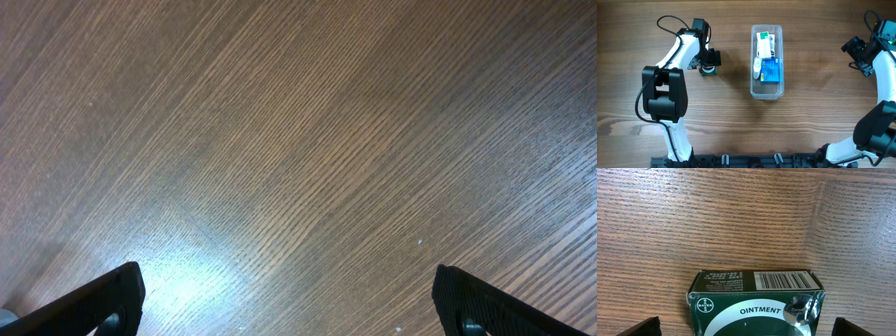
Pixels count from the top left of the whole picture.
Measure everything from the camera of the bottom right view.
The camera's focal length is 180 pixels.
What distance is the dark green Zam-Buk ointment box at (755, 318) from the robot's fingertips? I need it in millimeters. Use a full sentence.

The gap from the gripper tips to the dark green Zam-Buk ointment box at (755, 318) is around 12 mm.

